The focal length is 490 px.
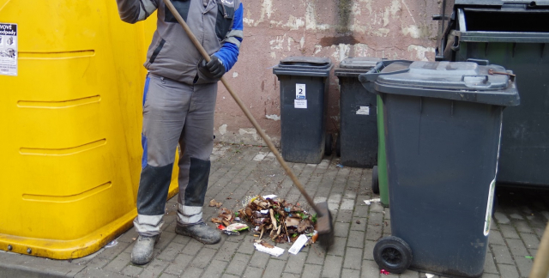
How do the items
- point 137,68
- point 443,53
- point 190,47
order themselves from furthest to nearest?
point 443,53
point 137,68
point 190,47

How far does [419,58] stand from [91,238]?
4.05 metres

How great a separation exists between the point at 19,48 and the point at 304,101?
3.08 meters

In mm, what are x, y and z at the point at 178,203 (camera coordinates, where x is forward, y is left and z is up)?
(3834, 746, -505)

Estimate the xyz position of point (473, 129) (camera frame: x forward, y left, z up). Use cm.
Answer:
(286, -116, 5)

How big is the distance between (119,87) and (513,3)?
332cm

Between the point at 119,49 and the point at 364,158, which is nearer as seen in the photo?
the point at 119,49

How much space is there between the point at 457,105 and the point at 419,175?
1.60 feet

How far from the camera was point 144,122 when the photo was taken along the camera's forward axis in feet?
11.1

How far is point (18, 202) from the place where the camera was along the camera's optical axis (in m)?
3.50

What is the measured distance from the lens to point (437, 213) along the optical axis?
3.07 m

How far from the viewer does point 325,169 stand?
18.1 feet

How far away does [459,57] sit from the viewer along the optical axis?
3.97 metres

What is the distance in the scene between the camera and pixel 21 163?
134 inches

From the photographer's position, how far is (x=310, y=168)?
5543mm

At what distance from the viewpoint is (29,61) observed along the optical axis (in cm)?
322

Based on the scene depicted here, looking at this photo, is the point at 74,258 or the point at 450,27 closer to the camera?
the point at 74,258

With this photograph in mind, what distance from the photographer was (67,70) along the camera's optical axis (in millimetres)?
3236

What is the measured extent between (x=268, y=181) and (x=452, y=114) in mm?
2524

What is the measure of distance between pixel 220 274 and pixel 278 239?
0.59m

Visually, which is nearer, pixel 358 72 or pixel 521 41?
pixel 521 41

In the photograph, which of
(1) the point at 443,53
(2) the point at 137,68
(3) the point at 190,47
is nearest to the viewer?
(3) the point at 190,47

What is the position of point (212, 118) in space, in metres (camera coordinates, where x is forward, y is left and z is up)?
(3.68, 0.47, 0.15)
